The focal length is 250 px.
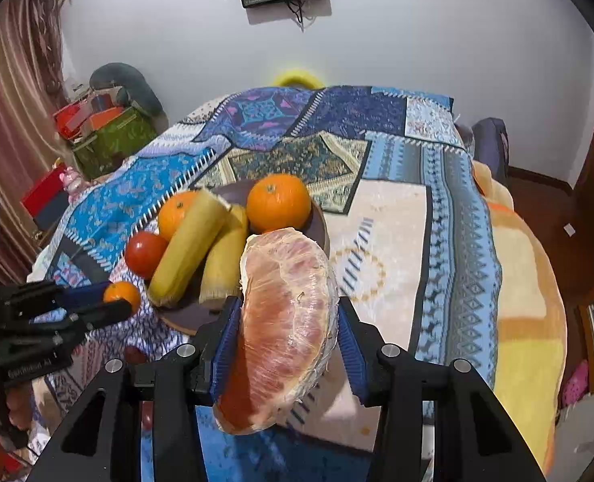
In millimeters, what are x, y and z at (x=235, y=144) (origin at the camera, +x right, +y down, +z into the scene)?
(-111, -176, 421)

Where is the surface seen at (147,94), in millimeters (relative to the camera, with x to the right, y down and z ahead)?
(-894, -898, 1121)

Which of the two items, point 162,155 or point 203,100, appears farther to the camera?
point 203,100

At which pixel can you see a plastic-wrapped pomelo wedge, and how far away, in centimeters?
(285, 319), 9.9 centimeters

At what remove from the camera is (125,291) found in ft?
0.508

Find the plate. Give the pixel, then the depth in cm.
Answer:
(318,222), 23.7 cm

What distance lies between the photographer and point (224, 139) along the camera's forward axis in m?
0.406

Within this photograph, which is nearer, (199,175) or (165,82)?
(199,175)

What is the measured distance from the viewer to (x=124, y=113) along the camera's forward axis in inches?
43.36

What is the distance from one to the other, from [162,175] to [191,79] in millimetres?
1194

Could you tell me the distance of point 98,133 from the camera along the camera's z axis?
0.965 meters

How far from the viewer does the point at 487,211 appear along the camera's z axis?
23.7cm

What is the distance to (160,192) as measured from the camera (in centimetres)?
32.8

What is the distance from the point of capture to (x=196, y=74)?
1109 millimetres

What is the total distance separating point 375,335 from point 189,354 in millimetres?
67

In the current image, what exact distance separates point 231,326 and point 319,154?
327mm

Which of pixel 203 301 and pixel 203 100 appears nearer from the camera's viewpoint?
pixel 203 301

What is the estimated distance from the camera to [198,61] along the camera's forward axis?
1.047m

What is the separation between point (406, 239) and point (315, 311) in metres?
0.171
